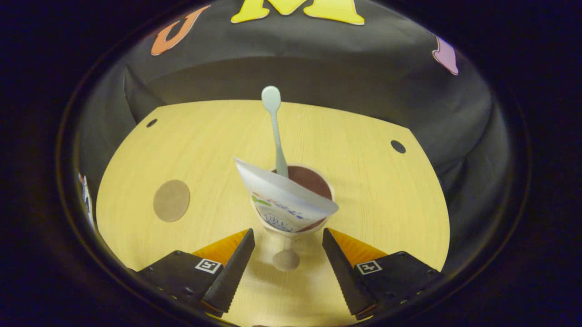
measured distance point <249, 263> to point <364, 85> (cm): 51.6
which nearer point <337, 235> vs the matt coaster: point <337, 235>
